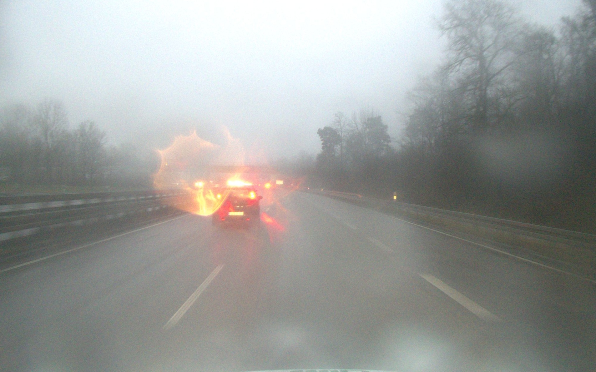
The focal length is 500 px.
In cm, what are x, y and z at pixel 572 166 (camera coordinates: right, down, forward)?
(1303, -88, 2385)

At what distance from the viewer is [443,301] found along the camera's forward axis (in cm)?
681

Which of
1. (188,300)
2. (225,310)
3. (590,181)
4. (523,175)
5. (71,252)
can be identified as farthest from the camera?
(523,175)

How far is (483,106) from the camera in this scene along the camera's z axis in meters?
39.5

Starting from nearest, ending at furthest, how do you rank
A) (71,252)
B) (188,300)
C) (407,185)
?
1. (188,300)
2. (71,252)
3. (407,185)

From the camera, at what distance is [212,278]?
8.17 metres

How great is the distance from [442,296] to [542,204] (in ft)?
66.9

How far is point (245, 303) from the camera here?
6.68 metres

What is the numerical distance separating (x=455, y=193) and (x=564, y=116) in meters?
14.7

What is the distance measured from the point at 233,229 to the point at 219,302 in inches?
381

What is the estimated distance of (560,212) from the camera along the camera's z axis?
76.1 ft

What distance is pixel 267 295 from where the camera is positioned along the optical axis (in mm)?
7039

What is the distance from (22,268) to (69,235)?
12.9ft

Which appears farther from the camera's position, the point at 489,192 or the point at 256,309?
the point at 489,192

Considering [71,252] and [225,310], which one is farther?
[71,252]

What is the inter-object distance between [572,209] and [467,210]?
1405 centimetres

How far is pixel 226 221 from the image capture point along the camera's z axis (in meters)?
16.3

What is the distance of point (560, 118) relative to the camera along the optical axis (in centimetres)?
2411

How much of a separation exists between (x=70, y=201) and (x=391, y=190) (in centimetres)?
2029

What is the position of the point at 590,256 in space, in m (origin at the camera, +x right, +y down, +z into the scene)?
(6.92, 1.60, 11.88)

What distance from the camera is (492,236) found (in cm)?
1628

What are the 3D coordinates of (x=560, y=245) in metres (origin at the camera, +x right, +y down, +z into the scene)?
(7.15, 1.53, 13.68)
